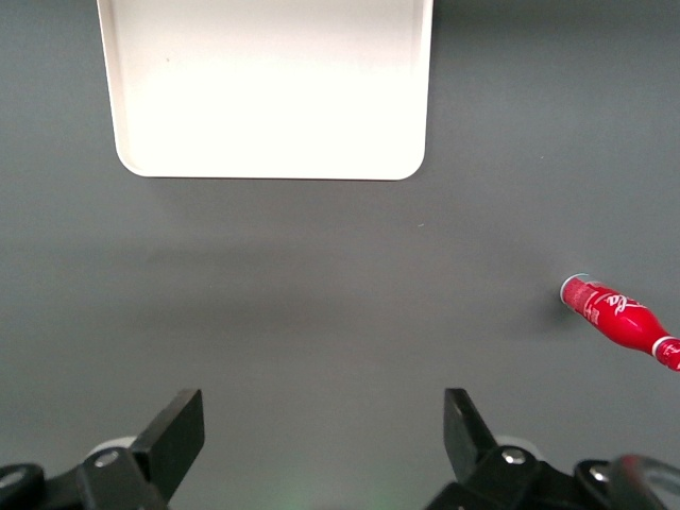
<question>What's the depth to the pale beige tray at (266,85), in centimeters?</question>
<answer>48.6</answer>
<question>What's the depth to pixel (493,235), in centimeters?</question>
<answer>53.6</answer>
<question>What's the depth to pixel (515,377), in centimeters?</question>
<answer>58.9</answer>
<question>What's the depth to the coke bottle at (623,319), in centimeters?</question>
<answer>43.7</answer>
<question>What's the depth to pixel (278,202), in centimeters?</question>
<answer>52.2</answer>
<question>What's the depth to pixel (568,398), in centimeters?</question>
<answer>59.9</answer>
